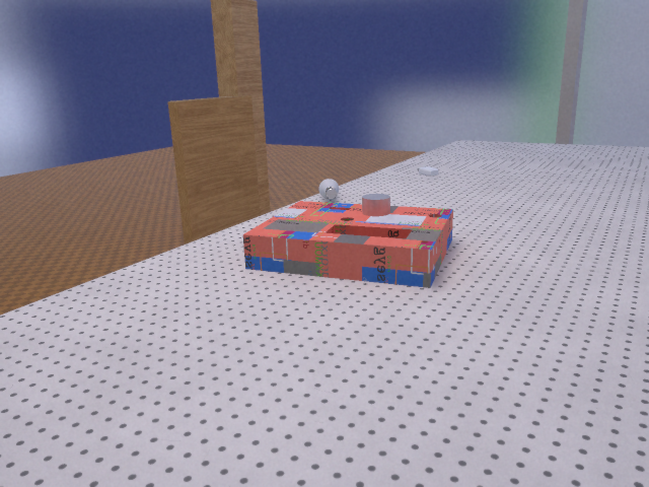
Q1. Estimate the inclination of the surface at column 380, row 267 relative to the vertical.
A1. About 0 deg

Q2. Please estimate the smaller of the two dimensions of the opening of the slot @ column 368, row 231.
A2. About 2.7 centimeters

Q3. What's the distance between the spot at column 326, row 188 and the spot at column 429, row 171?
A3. About 21.8 centimeters

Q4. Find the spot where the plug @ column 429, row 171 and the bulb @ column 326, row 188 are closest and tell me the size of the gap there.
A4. About 19.1 centimeters

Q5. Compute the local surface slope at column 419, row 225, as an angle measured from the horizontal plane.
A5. About 0 deg

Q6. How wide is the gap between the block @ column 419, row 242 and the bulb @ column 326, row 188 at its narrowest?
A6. About 11.5 centimeters

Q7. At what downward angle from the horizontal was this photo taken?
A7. About 18 deg

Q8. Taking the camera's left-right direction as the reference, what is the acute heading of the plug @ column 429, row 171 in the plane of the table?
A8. About 65 deg

